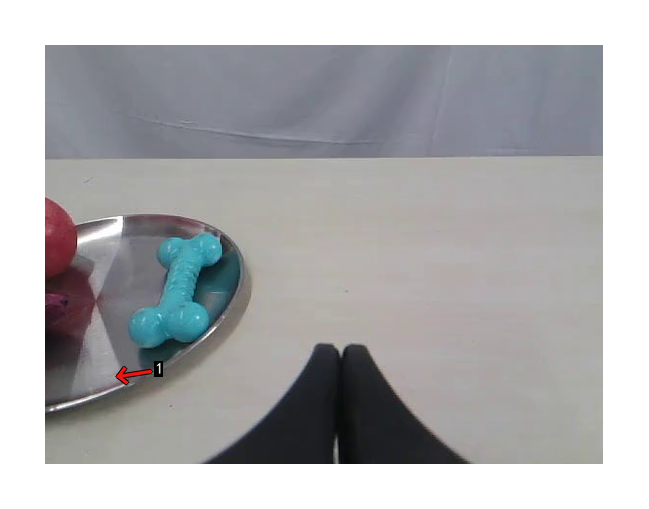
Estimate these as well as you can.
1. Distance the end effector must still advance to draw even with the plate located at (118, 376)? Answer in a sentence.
The fingertips would draw even with the plate located at (118, 376) after a forward move of 20.0 cm.
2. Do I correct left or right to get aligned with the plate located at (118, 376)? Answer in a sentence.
Compared with the jaws, the plate located at (118, 376) is off to the left.
